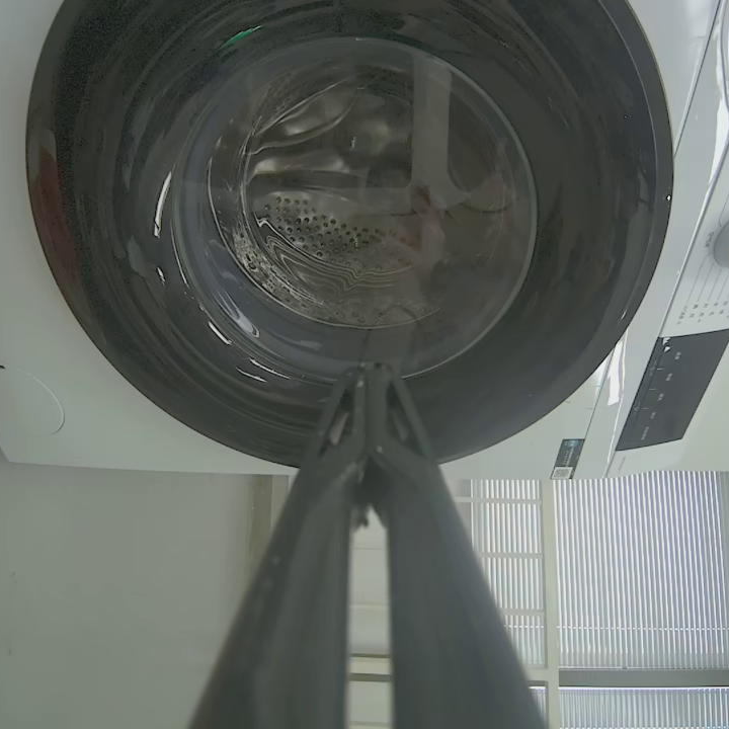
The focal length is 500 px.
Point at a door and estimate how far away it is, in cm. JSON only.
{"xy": [108, 324], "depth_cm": 44.0}
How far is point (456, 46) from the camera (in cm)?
34.4
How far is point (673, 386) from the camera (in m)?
0.516
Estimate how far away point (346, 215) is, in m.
0.466
